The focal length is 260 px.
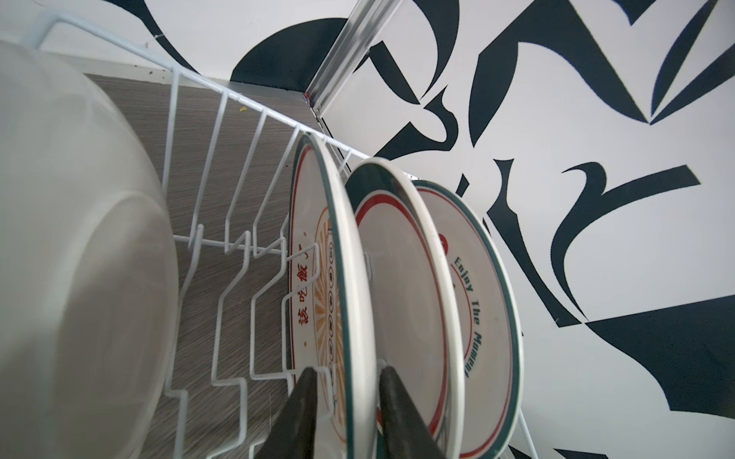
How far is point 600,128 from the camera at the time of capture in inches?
10.35

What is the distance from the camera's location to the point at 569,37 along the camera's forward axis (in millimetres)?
261

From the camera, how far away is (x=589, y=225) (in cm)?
28.6

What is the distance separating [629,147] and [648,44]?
8.3cm

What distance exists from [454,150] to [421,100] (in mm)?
84

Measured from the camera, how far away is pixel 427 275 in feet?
0.384

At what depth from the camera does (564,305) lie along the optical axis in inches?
12.57

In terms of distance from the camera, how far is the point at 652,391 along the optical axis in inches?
11.29

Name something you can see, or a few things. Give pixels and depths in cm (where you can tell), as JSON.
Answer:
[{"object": "red-character plate", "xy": [314, 278], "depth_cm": 18.5}, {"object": "red-and-green-banded plate", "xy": [397, 278]}, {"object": "lettered plate", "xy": [477, 297], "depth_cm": 15.6}]

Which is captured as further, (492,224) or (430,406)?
(492,224)

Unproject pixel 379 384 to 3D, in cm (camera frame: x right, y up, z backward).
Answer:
(0.9, -4.7, -8.5)

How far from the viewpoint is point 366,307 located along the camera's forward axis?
0.230 ft

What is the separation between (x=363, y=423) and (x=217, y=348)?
0.175 metres

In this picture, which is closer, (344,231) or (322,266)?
(344,231)

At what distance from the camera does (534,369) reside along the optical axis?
1.181 ft

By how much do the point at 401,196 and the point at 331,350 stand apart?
9.8cm

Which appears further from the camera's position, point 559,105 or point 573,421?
point 573,421

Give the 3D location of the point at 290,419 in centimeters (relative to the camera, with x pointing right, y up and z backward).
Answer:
(-1.4, -4.1, -6.1)
